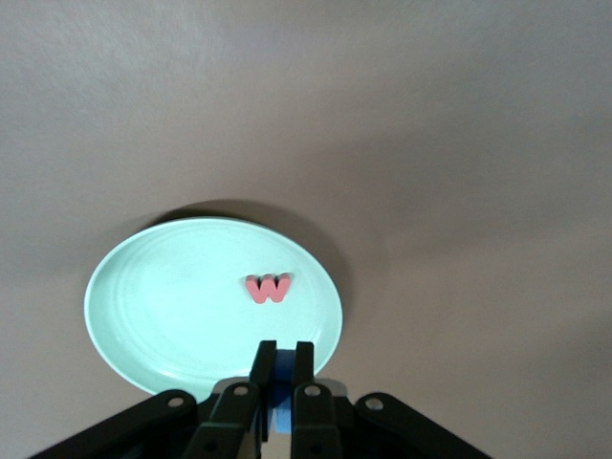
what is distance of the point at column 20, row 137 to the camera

Approx. 236 mm.

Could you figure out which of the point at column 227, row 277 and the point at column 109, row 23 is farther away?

The point at column 227, row 277.

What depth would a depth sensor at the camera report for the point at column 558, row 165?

Approx. 280 mm.

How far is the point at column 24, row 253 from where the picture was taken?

Approx. 277 mm.

